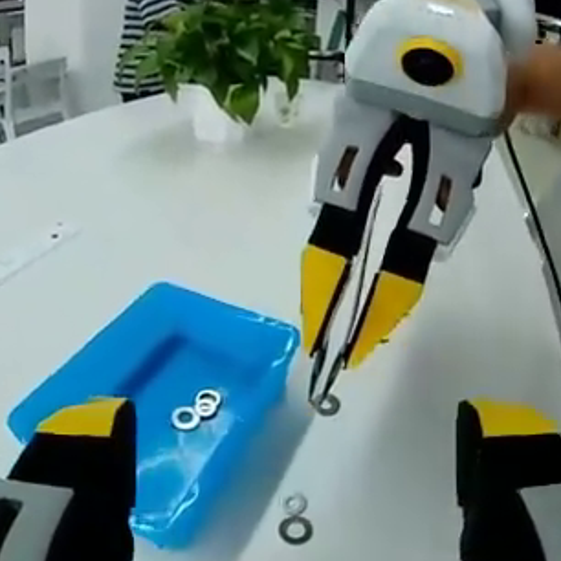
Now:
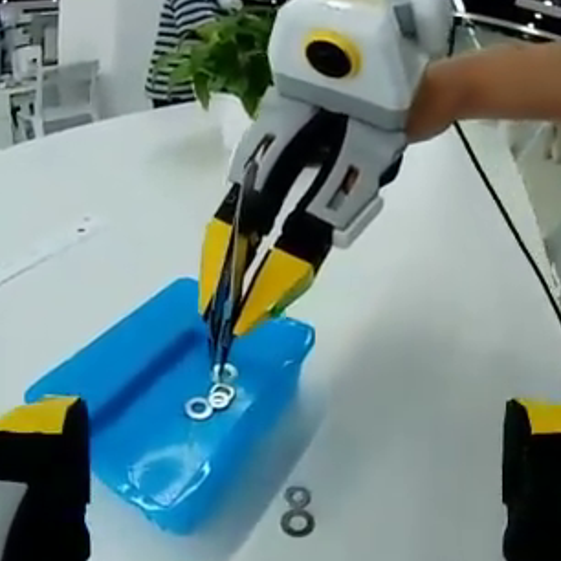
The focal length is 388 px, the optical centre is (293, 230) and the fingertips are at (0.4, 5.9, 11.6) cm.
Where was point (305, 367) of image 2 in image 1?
[292, 368]
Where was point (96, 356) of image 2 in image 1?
[79, 369]
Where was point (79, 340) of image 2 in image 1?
[63, 353]
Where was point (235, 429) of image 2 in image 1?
[226, 438]
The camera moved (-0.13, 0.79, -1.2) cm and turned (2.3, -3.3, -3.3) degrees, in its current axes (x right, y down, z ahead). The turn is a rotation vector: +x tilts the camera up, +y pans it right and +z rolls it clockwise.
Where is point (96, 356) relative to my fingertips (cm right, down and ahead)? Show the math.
Same point in image 1: (79, 369)
Lens distortion: too large to triangulate
Estimated depth ≈ 22.6 cm
Right of the camera ≈ -13.2 cm
Down from the camera ≈ 8.4 cm
From the fingertips = (right, down, depth) - fingertips = (-13.2, 8.4, 22.6) - (0.4, 5.9, 11.6) = (-13.6, 2.5, 11.0) cm
Is that point where the fingertips would close? no
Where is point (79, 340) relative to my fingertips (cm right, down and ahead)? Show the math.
Same point in image 1: (63, 353)
Lens distortion: too large to triangulate
Estimated depth ≈ 29.1 cm
Right of the camera ≈ -18.6 cm
Down from the camera ≈ 9.5 cm
From the fingertips = (right, down, depth) - fingertips = (-18.6, 9.5, 29.1) - (0.4, 5.9, 11.6) = (-19.0, 3.6, 17.5) cm
Is that point where the fingertips would close? no
